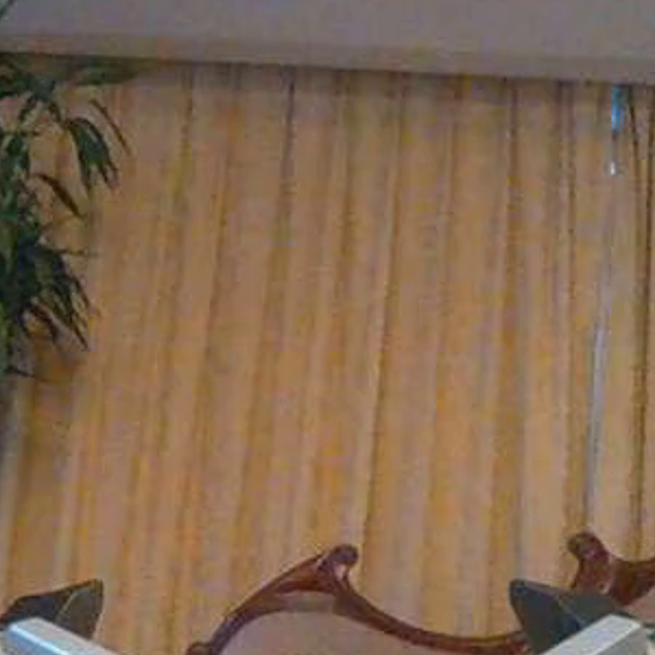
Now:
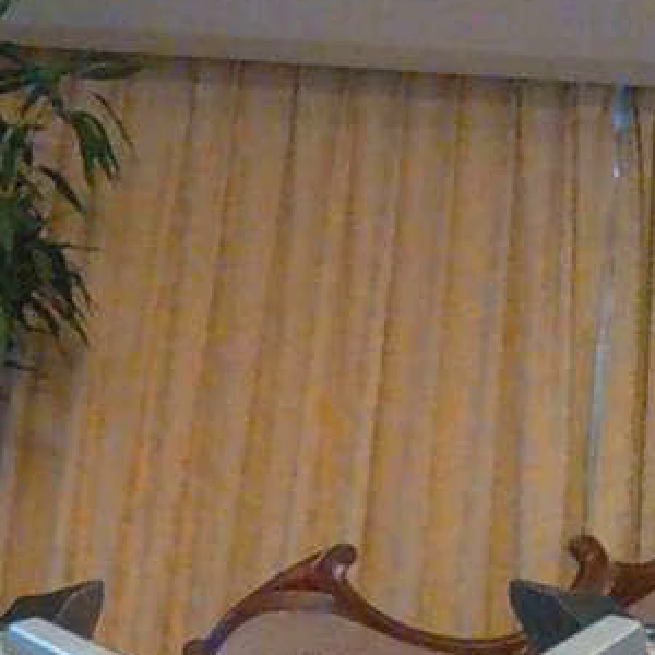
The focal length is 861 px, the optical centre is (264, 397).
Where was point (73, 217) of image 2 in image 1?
[71, 222]
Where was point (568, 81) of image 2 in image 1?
[564, 81]
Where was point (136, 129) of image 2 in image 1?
[133, 134]
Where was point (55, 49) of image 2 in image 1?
[51, 55]
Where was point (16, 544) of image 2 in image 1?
[19, 549]
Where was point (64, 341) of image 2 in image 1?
[64, 346]
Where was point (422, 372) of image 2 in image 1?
[422, 372]
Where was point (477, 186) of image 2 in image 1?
[474, 186]
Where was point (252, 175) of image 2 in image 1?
[249, 178]
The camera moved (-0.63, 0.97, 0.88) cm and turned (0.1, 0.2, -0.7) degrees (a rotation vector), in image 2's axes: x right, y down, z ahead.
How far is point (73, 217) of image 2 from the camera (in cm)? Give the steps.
Same point in image 1: (71, 222)
Lens distortion: small
With the camera's turn undone = (71, 222) rotated by (-0.1, -0.2, 0.7) degrees = (70, 221)
Shift in y = 221 - 217 = 4 px, too small to triangulate
Depth ≈ 265.4 cm
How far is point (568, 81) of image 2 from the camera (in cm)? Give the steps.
Same point in image 1: (564, 81)
Lens distortion: small
With the camera's turn undone = (564, 81) rotated by (-0.1, -0.2, 0.7) degrees = (564, 87)
Shift in y = 87 - 81 = 6 px, too small to triangulate
Depth ≈ 262.0 cm
